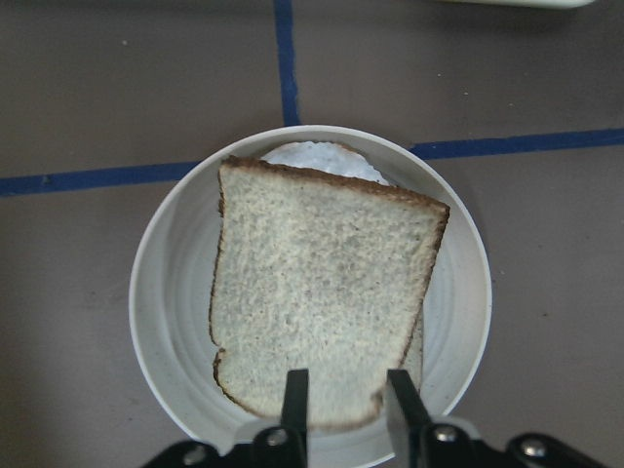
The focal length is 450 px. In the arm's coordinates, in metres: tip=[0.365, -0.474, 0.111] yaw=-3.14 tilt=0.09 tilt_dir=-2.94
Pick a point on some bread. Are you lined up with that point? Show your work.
Bread: pixel (326, 260)
Going straight down, the gripper lands at: (326, 337)
Gap right in the picture ≈ 0.000 m
Gap up in the picture ≈ 0.039 m
Picture right, in the arm's axes = (cos(yaw), sin(yaw)) = (cos(-3.14), sin(-3.14)) = (-1.000, -0.002)
Picture up, in the arm's axes = (-sin(yaw), cos(yaw)) = (0.002, -1.000)
Move = gap right × picture right + gap up × picture up = 0.000 × (-1.000, -0.002) + 0.039 × (0.002, -1.000) = (0.000, -0.039) m
New position = tip + move = (0.365, -0.474) + (0.000, -0.039) = (0.365, -0.513) m
Length of the move = √(0.000² + (-0.039)²) = 0.039 m
Lined up (within 0.02 m)? 0.039 ≥ 0.02, so no
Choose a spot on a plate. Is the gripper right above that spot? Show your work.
Plate: pixel (174, 262)
Going straight down, the gripper lands at: (326, 337)
Gap right in the picture ≈ -0.080 m
Gap up in the picture ≈ 0.035 m
Picture right, in the arm's axes = (cos(yaw), sin(yaw)) = (cos(-3.14), sin(-3.14)) = (-1.000, -0.002)
Picture up, in the arm's axes = (-sin(yaw), cos(yaw)) = (0.002, -1.000)
Move = gap right × picture right + gap up × picture up = -0.080 × (-1.000, -0.002) + 0.035 × (0.002, -1.000) = (0.080, -0.035) m
New position = tip + move = (0.365, -0.474) + (0.080, -0.035) = (0.445, -0.509) m
Length of the move = √(0.080² + (-0.035)²) = 0.087 m
Lined up (within 0.02 m)? 0.087 ≥ 0.02, so no
